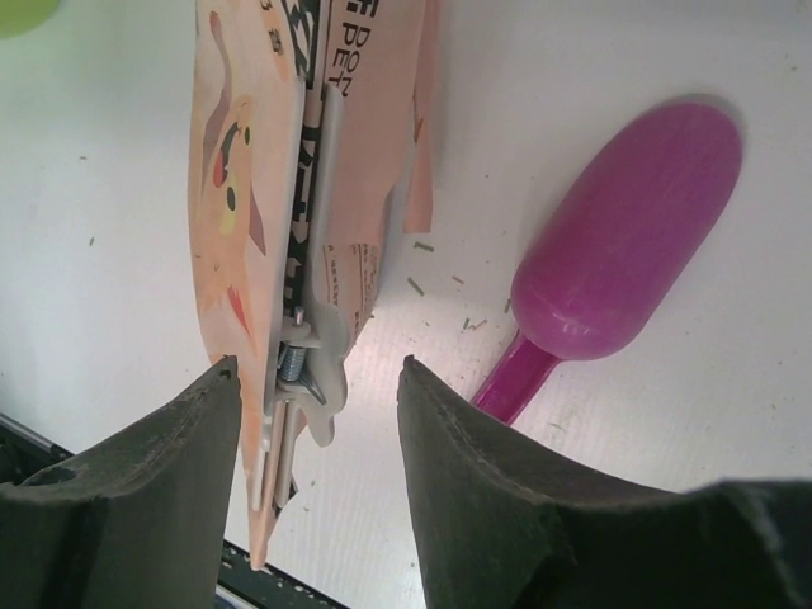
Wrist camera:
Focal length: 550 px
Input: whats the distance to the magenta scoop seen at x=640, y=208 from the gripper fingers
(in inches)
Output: Approximately 6.2 inches
